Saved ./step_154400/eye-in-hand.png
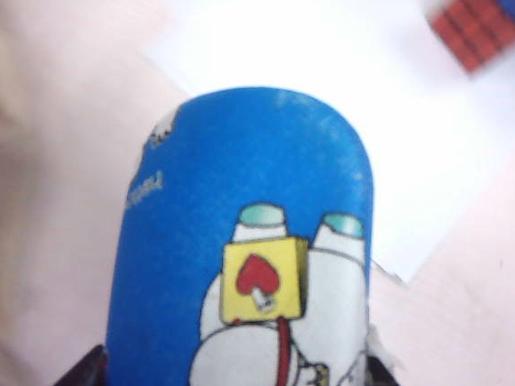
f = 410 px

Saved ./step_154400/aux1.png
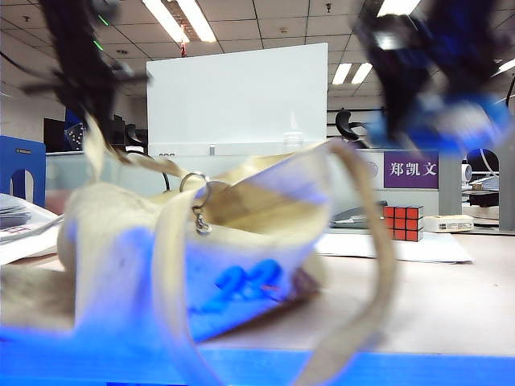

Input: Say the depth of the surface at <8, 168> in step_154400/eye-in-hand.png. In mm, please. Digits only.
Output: 246
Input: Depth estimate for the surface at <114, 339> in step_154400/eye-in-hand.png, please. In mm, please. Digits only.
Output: 101
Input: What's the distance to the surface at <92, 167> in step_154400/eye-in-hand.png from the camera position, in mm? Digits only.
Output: 249
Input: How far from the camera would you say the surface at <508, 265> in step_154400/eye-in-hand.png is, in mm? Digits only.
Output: 279
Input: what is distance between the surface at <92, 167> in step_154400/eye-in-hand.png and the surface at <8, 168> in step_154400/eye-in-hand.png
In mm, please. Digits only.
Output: 47
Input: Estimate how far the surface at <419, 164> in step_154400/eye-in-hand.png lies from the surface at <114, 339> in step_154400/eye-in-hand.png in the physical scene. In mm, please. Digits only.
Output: 249
